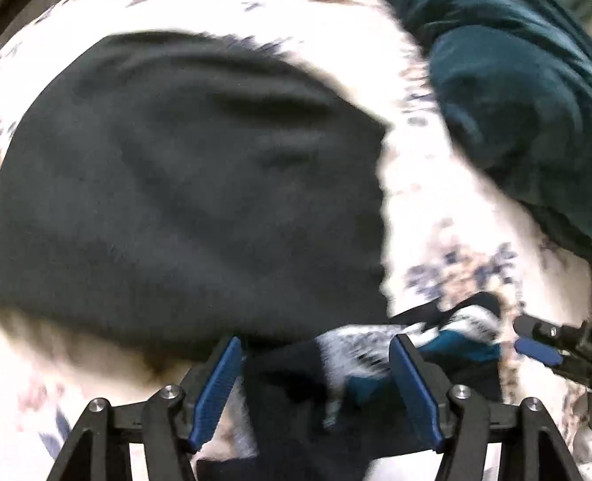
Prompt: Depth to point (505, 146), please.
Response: 9.0 inches

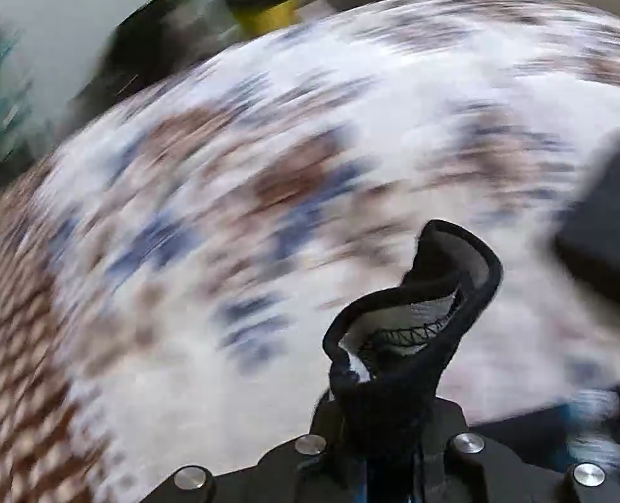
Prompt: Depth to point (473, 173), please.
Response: 13.9 inches

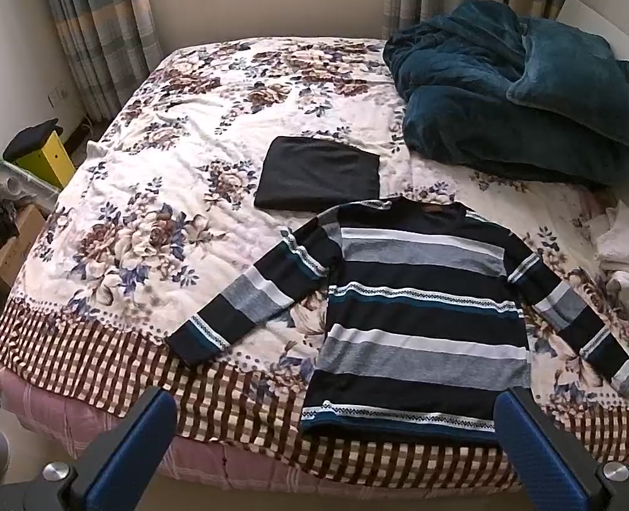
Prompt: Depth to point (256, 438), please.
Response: 24.9 inches

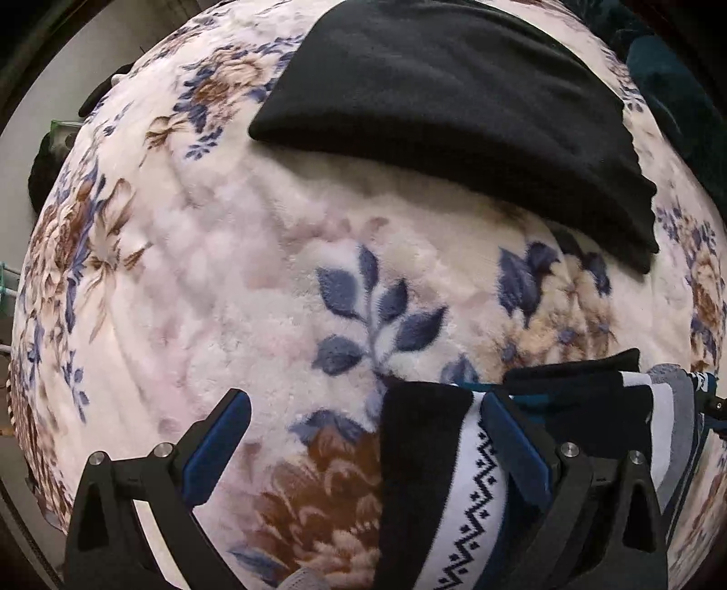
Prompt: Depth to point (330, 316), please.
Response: 5.5 inches

